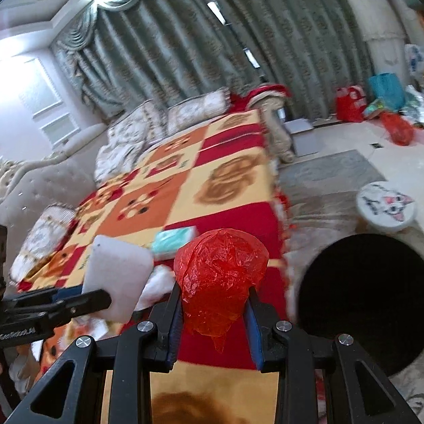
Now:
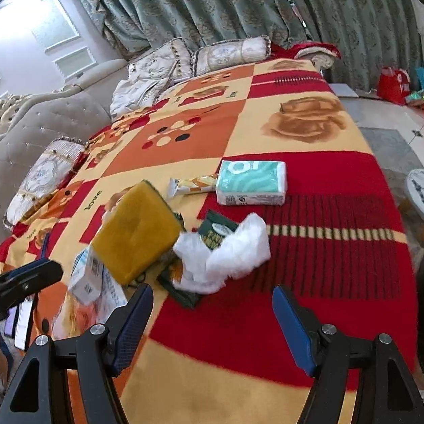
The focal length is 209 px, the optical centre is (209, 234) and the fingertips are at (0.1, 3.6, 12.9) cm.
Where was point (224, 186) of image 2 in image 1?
[154, 249]
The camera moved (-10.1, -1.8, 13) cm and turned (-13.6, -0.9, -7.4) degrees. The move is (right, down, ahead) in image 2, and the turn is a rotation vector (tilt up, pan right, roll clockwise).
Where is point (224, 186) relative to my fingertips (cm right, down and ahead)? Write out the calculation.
Same point in image 1: (154, 249)
Lens distortion: small
With the camera's turn undone = (154, 249) rotated by (13.6, 0.9, 7.4) degrees = (158, 192)
Disparity in x = 158 - 224 = -66 px
Pixels from centre = 158 - 209 = -51 px
Depth = (focal length × move right - pixels from centre × move ahead) / disparity = (209 × (-10.1) - (-51) × 13) / (-66) = (-2110.9 - (-663)) / (-66) = -1447.9 / (-66) = 21.9 cm
Right of the camera = (x - centre x) × depth / focal length = (224 - 209) × 21.9 / 209 = 1.6 cm
Down from the camera = (y - centre y) × depth / focal length = (186 - 234) × 21.9 / 209 = -5.0 cm
From the fingertips = (right, down, depth) - fingertips = (1.6, -5.0, 21.9) - (0.1, 3.6, 12.9) = (1.5, -8.6, 9.0) cm
Between the fingers? no
